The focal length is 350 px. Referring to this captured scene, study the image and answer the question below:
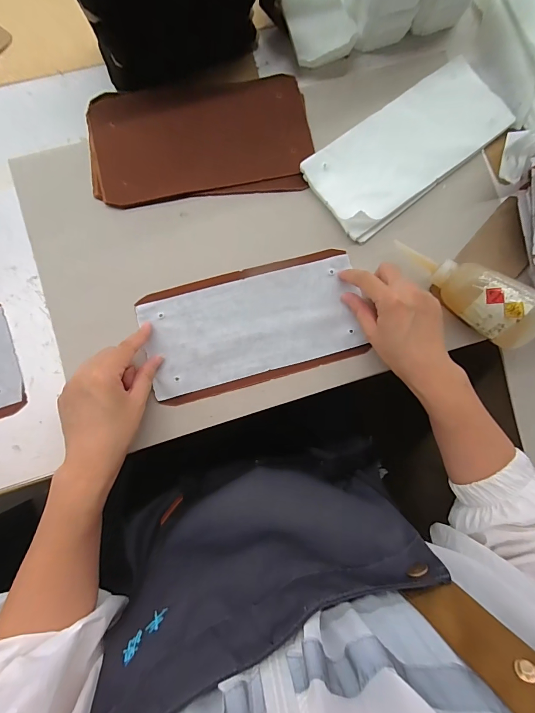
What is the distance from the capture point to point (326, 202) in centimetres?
41.1

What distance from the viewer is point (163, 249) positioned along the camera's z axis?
40.9cm

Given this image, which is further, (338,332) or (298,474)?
(338,332)

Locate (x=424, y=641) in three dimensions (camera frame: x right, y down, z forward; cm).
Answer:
(9.1, 16.6, 20.4)

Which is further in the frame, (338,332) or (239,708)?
(338,332)

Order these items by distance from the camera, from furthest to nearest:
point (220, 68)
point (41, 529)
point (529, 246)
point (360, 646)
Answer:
point (220, 68)
point (529, 246)
point (41, 529)
point (360, 646)

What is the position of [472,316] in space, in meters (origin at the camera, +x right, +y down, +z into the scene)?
(0.224, -0.043, 0.383)

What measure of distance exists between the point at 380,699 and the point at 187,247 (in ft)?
1.357

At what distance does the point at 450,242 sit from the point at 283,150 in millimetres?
231

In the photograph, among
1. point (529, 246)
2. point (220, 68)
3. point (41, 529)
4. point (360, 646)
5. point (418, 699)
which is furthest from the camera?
point (220, 68)

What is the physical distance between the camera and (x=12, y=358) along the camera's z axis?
14.98 inches

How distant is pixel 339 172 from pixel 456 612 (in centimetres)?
42.5

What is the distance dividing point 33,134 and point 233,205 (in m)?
0.247

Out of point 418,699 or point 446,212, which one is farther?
point 446,212

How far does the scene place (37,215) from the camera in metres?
0.391

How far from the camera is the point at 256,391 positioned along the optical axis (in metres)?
0.390

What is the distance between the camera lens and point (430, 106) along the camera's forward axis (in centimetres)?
42.2

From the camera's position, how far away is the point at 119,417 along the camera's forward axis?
0.328m

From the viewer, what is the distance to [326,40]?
15.72 inches

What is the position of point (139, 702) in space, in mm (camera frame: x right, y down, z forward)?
(-72, 195, 197)

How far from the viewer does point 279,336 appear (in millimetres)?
394

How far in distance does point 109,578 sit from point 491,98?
854mm

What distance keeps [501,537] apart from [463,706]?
185 millimetres
